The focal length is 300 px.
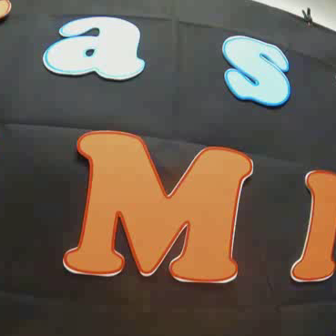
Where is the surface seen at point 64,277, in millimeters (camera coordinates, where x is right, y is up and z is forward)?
(-228, -273, 573)

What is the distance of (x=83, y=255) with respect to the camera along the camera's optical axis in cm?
57.6

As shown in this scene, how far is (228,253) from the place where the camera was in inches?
24.21

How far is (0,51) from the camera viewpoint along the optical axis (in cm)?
66.7

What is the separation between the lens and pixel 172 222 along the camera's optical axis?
0.616 metres

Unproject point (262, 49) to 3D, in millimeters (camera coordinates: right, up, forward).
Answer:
(288, 402, 768)

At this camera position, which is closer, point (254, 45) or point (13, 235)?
point (13, 235)

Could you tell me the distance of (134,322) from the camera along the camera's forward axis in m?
0.580

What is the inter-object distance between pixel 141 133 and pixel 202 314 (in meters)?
0.502

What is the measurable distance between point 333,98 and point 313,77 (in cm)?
9.4

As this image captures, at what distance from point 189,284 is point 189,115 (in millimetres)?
450

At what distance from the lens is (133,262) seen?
23.75 inches

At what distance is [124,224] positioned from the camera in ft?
1.976

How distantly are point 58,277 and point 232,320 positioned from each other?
428mm

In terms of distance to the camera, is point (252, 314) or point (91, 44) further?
point (91, 44)

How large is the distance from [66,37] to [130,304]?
0.808 metres

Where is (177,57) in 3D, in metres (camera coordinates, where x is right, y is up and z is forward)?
(0.035, 0.341, 0.743)

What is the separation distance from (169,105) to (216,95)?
124 mm

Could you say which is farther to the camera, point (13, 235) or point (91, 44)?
point (91, 44)

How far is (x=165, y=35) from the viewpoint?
75.8 cm

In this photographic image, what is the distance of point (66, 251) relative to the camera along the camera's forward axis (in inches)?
22.94
